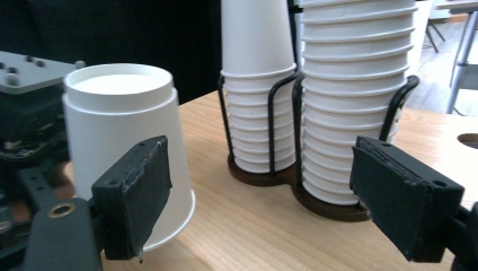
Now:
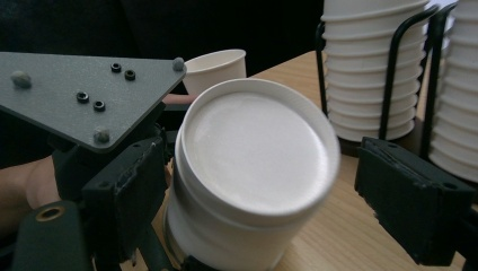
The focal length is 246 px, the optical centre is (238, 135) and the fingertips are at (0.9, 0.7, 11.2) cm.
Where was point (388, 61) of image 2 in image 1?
[268, 111]
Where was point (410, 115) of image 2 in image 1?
[291, 151]
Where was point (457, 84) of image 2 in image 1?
[311, 133]
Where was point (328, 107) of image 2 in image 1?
[232, 144]
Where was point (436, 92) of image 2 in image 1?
[300, 135]
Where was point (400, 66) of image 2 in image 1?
[277, 114]
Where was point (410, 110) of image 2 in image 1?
[291, 147]
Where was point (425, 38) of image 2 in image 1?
[291, 96]
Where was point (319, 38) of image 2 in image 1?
[221, 87]
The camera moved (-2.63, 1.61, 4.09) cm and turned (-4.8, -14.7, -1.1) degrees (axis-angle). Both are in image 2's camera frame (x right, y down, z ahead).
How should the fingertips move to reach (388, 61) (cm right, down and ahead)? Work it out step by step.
Same point in image 1: (268, 111)
Lens distortion: small
Without the rotation = (268, 111) rotated by (4.8, 14.7, 1.1) degrees = (337, 89)
Parallax in x = 337 - 388 = -51 px
Pixels from centre = 337 - 238 = 99 px
Depth = (focal length * move right - pixels from centre * move ahead) / parallax = (246 * (-2.63) - 99 * 4.09) / (-51) = (-646.98 - 404.91) / (-51) = -1051.89 / (-51) = 20.6 cm
Right of the camera = (x - centre x) * depth / focal length = (388 - 238) * 20.6 / 246 = 12.6 cm
Down from the camera = (y - centre y) * depth / focal length = (61 - 135) * 20.6 / 246 = -6.2 cm
From the fingertips = (right, down, depth) - fingertips = (12.6, -6.2, 20.6) - (0.9, 0.7, 11.2) = (11.7, -6.9, 9.4) cm
Between the fingers? no
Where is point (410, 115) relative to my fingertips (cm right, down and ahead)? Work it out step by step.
Same point in image 1: (291, 151)
Lens distortion: small
Without the rotation = (291, 151) rotated by (4.8, 14.7, 1.1) degrees = (362, 133)
Parallax in x = 362 - 410 = -48 px
Pixels from centre = 362 - 238 = 124 px
Depth = (focal length * move right - pixels from centre * move ahead) / parallax = (246 * (-2.63) - 124 * 4.09) / (-48) = (-646.98 - 507.16) / (-48) = -1154.14 / (-48) = 24.0 cm
Right of the camera: about 17.0 cm
Down from the camera: about -1.9 cm
From the fingertips = (right, down, depth) - fingertips = (17.0, -1.9, 24.0) - (0.9, 0.7, 11.2) = (16.1, -2.6, 12.8) cm
Between the fingers? no
